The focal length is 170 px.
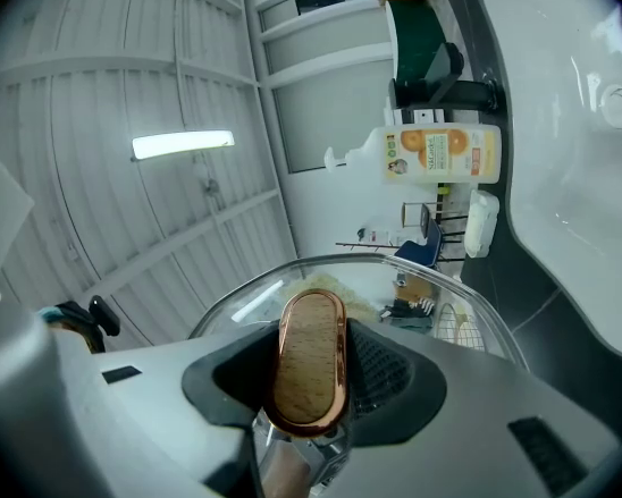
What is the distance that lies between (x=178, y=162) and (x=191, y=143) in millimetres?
383

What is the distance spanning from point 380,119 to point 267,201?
232.0 cm

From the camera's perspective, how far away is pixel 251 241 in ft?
8.885

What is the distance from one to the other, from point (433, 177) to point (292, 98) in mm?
3227

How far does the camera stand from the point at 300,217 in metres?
3.328

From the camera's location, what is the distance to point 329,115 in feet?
7.349

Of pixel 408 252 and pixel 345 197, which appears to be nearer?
pixel 408 252

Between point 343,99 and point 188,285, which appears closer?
point 188,285

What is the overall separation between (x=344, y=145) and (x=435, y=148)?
2687 mm

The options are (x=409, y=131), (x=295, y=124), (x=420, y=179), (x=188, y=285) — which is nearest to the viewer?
(x=409, y=131)

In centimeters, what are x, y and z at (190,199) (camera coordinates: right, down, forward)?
(-140.1, -55.9, 170.1)

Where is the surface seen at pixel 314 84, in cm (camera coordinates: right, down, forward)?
(4.8, -261.0, 204.9)

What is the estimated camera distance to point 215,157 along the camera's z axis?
1930mm

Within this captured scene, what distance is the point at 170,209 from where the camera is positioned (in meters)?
1.502

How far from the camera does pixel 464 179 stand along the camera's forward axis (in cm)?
20.1

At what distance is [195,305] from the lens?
5.903 feet

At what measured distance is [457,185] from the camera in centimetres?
158.4

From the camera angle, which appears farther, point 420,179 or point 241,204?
point 241,204

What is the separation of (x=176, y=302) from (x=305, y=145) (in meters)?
2.931

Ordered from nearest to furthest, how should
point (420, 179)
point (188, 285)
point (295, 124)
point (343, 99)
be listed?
point (420, 179)
point (188, 285)
point (343, 99)
point (295, 124)

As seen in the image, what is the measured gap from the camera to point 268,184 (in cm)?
294.1

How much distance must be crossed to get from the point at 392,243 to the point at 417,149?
2597mm

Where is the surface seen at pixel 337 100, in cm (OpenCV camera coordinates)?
(40.1, -227.5, 207.7)
